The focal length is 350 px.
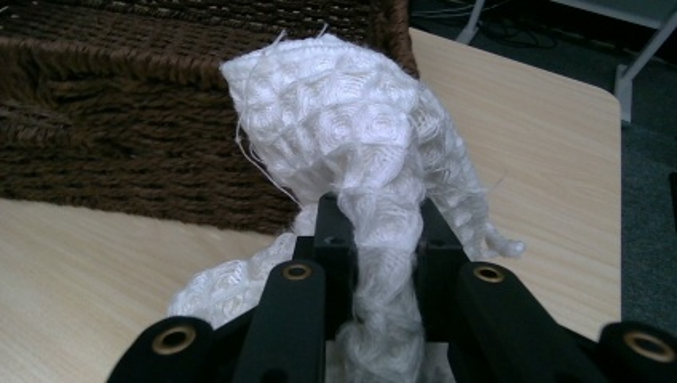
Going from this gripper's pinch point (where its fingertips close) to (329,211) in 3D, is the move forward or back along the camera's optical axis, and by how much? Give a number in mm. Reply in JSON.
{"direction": "back", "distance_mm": 24}

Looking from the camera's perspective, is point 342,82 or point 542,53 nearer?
point 342,82

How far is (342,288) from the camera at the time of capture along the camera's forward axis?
77mm

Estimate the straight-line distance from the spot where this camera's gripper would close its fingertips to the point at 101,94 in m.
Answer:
0.122

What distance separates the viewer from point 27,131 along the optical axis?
17.3 centimetres

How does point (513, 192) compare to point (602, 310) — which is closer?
point (602, 310)

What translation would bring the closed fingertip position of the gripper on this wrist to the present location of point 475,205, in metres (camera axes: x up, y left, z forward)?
(0.002, -0.037, 0.003)

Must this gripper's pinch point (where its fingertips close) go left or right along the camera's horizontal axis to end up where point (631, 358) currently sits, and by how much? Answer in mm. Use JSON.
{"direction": "right", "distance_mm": 34}

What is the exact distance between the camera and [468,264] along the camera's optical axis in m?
0.071

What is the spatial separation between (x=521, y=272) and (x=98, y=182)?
26.8 centimetres

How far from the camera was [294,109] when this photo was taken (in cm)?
9.0

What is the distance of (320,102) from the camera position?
0.287 feet

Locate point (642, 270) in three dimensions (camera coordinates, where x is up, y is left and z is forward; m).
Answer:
(-0.246, -0.945, 1.069)

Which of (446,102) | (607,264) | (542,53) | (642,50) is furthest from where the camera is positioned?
(542,53)

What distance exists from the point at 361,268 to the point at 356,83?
0.150 feet

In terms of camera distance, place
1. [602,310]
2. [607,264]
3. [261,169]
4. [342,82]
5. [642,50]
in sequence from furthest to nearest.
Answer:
[642,50] → [607,264] → [602,310] → [261,169] → [342,82]

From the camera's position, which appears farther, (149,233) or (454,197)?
(149,233)

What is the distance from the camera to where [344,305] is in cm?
7.8

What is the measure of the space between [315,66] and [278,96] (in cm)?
1.3

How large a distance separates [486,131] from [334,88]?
26.1 centimetres

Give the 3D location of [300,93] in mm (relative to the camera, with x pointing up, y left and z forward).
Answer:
(25, 10, 90)

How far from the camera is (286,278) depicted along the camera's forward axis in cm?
6.8

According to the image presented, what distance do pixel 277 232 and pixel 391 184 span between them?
5.90 inches

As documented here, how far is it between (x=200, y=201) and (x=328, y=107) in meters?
0.147

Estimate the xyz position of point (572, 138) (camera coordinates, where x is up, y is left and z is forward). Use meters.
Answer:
(0.048, -0.213, 0.314)

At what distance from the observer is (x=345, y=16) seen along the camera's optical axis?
1.186ft

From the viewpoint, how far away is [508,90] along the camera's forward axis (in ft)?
1.160
